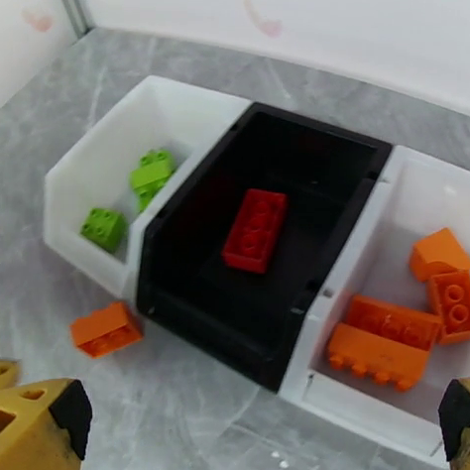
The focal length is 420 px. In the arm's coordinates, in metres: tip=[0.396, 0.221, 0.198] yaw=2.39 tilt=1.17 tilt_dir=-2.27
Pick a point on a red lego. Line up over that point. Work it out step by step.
Red lego: at (252, 239)
Where the gripper would land: (299, 457)
Gap right in the image ≈ -0.029 m
Gap up in the image ≈ 0.161 m
Image right, in the arm's axes = (cos(yaw), sin(yaw)) = (cos(2.39), sin(2.39)) = (-0.731, 0.683)
Image up, in the arm's axes = (-sin(yaw), cos(yaw)) = (-0.683, -0.731)
Move = gap right · image right + gap up · image up = -0.029 · (-0.731, 0.683) + 0.161 · (-0.683, -0.731) = (-0.089, -0.137) m
Target = tip + move = (0.396, 0.221) + (-0.089, -0.137) = (0.307, 0.084) m
Length of the move = √((-0.089)² + (-0.137)²) = 0.163 m
Already lined up (within 0.02 m)? 0.163 ≥ 0.02, so no
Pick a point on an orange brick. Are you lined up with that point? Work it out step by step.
Orange brick: at (106, 330)
Where the gripper would land: (299, 457)
Gap right in the image ≈ -0.134 m
Gap up in the image ≈ 0.084 m
Image right, in the arm's axes = (cos(yaw), sin(yaw)) = (cos(2.39), sin(2.39)) = (-0.731, 0.683)
Image up, in the arm's axes = (-sin(yaw), cos(yaw)) = (-0.683, -0.731)
Move = gap right · image right + gap up · image up = -0.134 · (-0.731, 0.683) + 0.084 · (-0.683, -0.731) = (0.041, -0.153) m
Target = tip + move = (0.396, 0.221) + (0.041, -0.153) = (0.437, 0.068) m
Length of the move = √(0.041² + (-0.153)²) = 0.158 m
Lined up (within 0.02 m)? 0.158 ≥ 0.02, so no
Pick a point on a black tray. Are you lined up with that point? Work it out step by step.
Black tray: at (244, 316)
Where the gripper would land: (299, 457)
Gap right in the image ≈ -0.037 m
Gap up in the image ≈ 0.107 m
Image right, in the arm's axes = (cos(yaw), sin(yaw)) = (cos(2.39), sin(2.39)) = (-0.731, 0.683)
Image up, in the arm's axes = (-sin(yaw), cos(yaw)) = (-0.683, -0.731)
Move = gap right · image right + gap up · image up = -0.037 · (-0.731, 0.683) + 0.107 · (-0.683, -0.731) = (-0.046, -0.103) m
Target = tip + move = (0.396, 0.221) + (-0.046, -0.103) = (0.350, 0.118) m
Length of the move = √((-0.046)² + (-0.103)²) = 0.113 m
Lined up (within 0.02 m)? 0.113 ≥ 0.02, so no
